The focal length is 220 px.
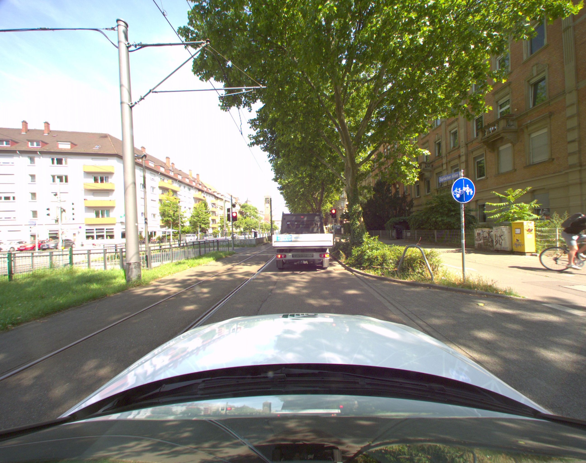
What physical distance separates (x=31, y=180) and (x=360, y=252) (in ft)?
176

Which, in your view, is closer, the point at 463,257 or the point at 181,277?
the point at 181,277

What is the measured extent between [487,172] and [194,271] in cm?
2222

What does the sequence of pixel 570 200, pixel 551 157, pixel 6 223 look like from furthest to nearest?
1. pixel 6 223
2. pixel 551 157
3. pixel 570 200

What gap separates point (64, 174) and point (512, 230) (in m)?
55.3

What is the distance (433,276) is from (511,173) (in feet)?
53.2

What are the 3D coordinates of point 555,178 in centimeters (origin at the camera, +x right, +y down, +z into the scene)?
(1536, -306, 1306)

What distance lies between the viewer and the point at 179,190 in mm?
55844

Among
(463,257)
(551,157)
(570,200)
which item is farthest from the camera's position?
(551,157)

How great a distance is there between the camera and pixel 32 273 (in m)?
8.32

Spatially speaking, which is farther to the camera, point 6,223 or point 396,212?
point 6,223

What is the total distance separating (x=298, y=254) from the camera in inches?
319

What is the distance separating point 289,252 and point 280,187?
946 inches

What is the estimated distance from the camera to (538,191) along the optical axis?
14162mm

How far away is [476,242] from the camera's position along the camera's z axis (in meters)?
11.0

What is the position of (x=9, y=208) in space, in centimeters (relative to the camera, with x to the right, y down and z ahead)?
(-4541, -337, 3466)

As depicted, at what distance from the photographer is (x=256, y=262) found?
34.6 ft

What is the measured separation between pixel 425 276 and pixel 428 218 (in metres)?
11.8

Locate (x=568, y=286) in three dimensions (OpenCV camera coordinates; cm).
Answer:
(604, 123, 488)

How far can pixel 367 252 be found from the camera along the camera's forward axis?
7.67 meters

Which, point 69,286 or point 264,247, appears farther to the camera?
point 264,247

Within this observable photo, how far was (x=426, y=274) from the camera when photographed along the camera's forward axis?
19.5 ft

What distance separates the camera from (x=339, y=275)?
286 inches
